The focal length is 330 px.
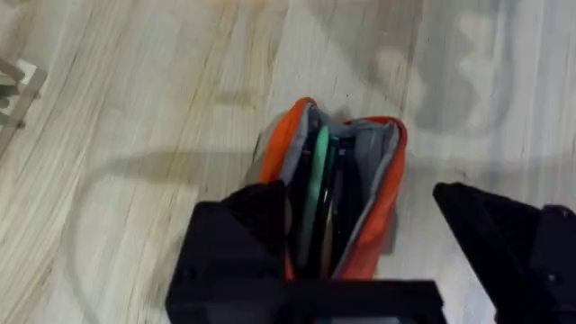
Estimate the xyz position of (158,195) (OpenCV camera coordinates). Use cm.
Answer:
(-10.9, 2.6, 28.1)

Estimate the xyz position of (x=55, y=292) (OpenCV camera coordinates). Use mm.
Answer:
(-183, 101, 260)

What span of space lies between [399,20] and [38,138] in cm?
35.4

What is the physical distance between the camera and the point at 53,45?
11.10 inches

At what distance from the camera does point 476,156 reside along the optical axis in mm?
336

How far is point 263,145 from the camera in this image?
0.301m

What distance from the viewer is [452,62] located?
34.4 cm

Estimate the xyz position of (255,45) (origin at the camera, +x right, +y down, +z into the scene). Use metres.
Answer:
(-0.029, -0.114, 0.311)

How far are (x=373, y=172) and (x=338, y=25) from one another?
0.540ft

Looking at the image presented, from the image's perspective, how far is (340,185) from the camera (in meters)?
0.272

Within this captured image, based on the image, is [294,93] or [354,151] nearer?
[354,151]

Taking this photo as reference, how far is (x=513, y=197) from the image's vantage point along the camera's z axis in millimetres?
337

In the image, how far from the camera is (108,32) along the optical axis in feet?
0.953

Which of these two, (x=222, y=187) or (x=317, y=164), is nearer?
(x=317, y=164)

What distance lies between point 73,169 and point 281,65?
0.203 metres

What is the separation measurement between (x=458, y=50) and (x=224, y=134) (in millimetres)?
261

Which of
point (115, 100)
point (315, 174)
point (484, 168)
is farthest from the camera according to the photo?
point (484, 168)

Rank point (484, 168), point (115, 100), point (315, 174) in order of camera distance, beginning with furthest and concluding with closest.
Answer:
point (484, 168), point (115, 100), point (315, 174)

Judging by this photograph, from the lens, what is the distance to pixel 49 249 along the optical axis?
0.263 metres

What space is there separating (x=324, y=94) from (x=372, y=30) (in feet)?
0.287

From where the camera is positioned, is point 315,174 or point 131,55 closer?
point 315,174

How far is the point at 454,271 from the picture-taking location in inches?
12.48

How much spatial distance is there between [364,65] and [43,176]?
30.4 centimetres
